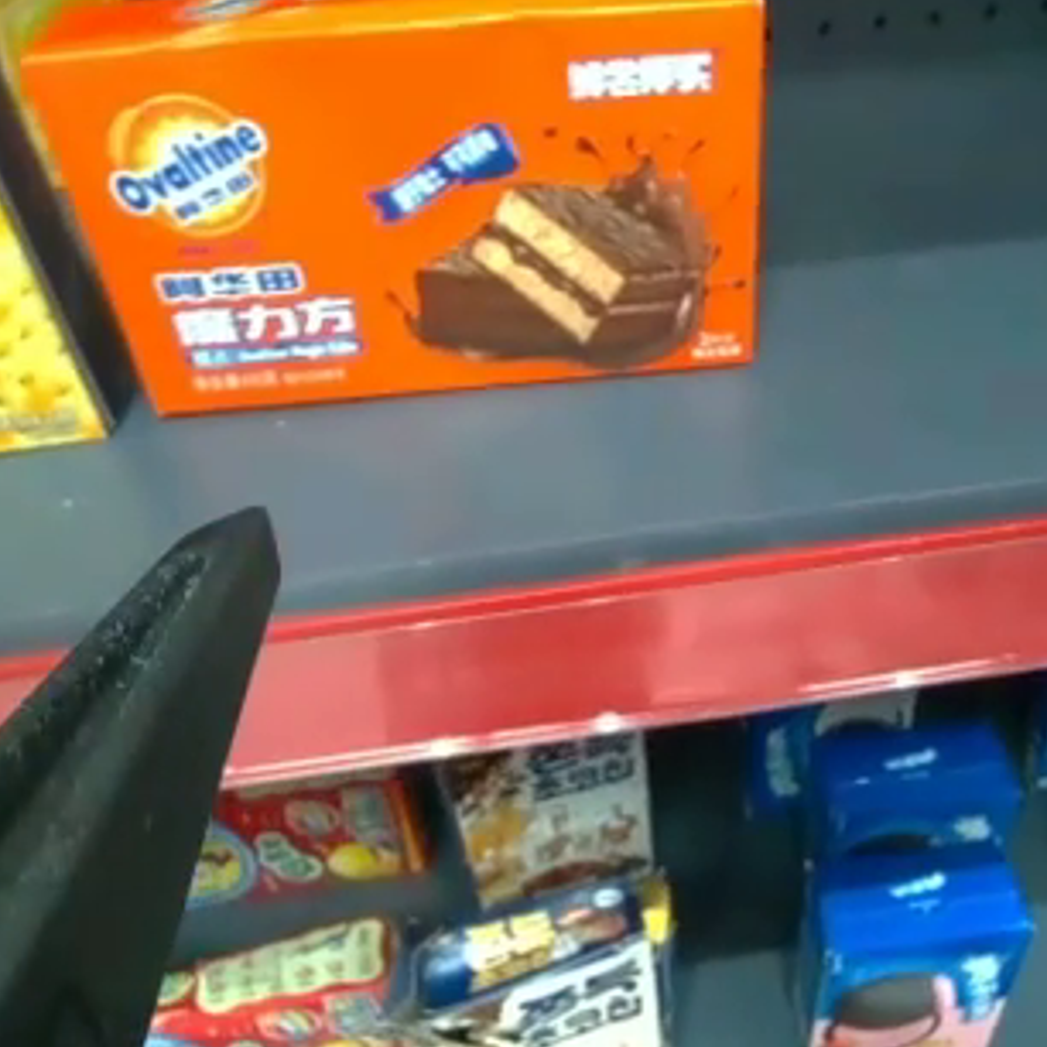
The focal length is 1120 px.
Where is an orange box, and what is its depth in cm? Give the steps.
Pixel: (412, 179)
Edge pixels: (76, 212), (758, 163)
Span in pixels = sqrt((758 - 76)^2 + (212 - 163)^2) = 684 px
Actual span: about 16.8 cm
Distance from the camera = focal length * actual span / span in pixels = 1120 * 16.8 / 684 = 27.5 cm
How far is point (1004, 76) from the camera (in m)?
0.477
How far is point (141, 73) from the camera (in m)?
0.249
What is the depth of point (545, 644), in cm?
25.9
